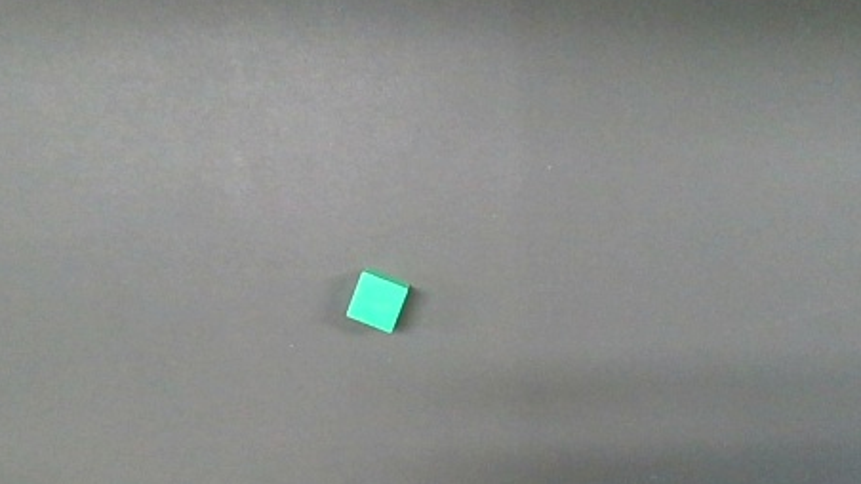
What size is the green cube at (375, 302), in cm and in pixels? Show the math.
Actual size: about 3.8 cm
Edges: (367, 325), (386, 277)
Size in pixels = sqrt((386 - 367)^2 + (325 - 277)^2) = 52 px
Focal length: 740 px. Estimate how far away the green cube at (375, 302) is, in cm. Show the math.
Depth = focal length * actual size / size in pixels = 740 * 3.8 / 52 = 54.1 cm
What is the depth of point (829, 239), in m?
0.555
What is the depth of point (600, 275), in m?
0.562
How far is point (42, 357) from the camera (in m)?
0.578
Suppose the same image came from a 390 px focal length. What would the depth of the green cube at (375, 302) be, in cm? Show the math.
Depth = focal length * actual size / size in pixels = 390 * 3.8 / 52 = 28.5 cm
